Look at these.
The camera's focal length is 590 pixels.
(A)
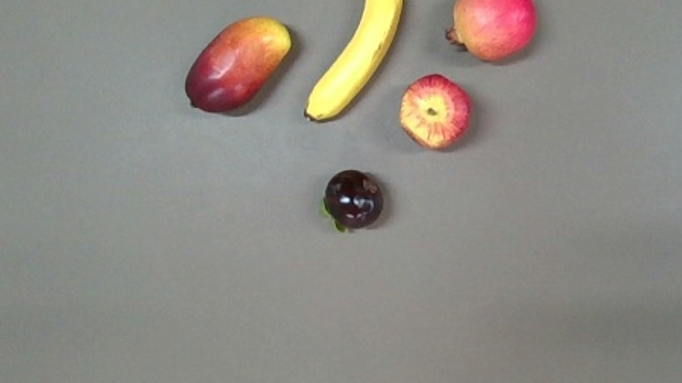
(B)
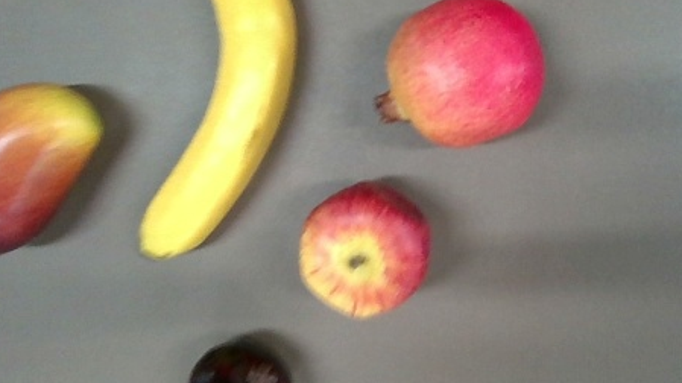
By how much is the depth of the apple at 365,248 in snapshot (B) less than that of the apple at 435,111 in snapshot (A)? 10.5 in
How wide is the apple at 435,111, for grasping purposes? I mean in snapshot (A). 2.7 in
